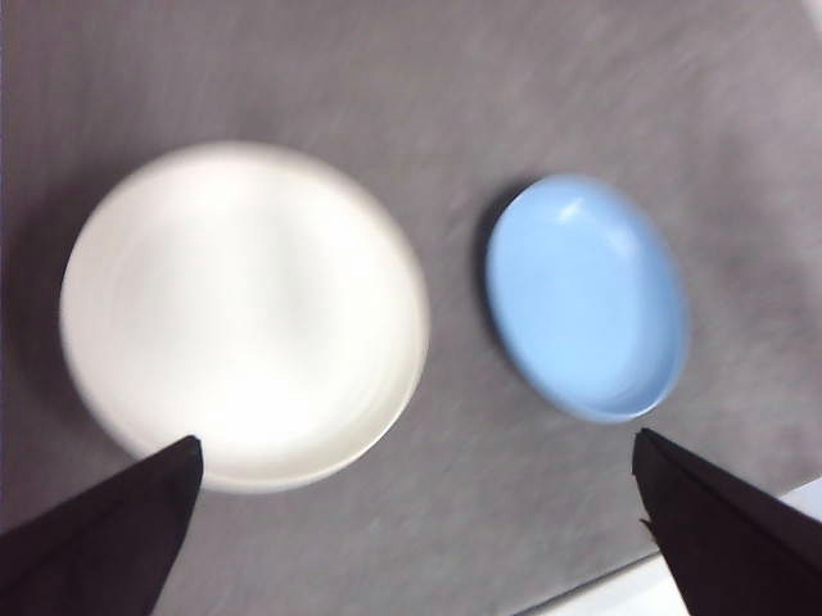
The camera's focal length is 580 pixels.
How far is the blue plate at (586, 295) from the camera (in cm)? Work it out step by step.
Real size ≈ 20.0 cm
Edge pixels: (531, 186), (644, 412)
Size in pixels = √((644 − 531)² + (412 − 186)²) = 253 px
Distance = focal length × real size / size in pixels = 580 × 20.0 / 253 = 45.8 cm
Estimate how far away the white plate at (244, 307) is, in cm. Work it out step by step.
Real size ≈ 20.6 cm
Edge pixels: (76, 242), (414, 388)
Size in pixels = √((414 − 76)² + (388 − 242)²) = 368 px
Distance = focal length × real size / size in pixels = 580 × 20.6 / 368 = 32.5 cm
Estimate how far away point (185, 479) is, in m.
0.115
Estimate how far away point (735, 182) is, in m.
0.662
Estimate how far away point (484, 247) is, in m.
0.463
